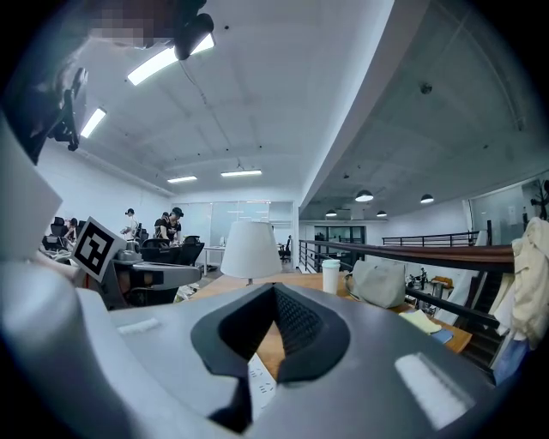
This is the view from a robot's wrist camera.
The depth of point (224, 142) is 3.20 metres.
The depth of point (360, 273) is 0.56 metres.
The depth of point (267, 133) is 2.91 metres.
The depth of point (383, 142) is 2.27 metres.
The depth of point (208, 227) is 4.24 metres.
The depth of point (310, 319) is 0.06 metres.
